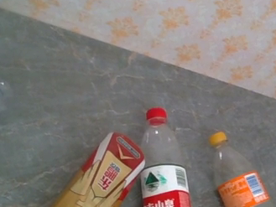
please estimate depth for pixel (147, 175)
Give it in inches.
about 17.6in

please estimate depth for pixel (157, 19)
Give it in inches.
about 22.8in

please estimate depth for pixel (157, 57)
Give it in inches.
about 25.8in

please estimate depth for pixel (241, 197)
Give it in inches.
about 19.7in

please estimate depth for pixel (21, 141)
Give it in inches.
about 17.1in

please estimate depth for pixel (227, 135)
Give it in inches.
about 24.9in

